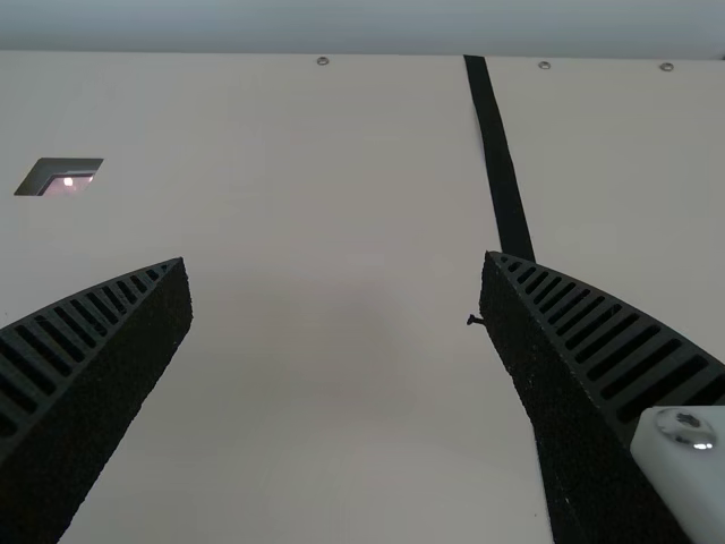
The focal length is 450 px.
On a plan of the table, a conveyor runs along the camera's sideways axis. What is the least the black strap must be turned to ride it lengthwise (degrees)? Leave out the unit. 88
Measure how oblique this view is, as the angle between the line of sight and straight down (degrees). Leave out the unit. 37
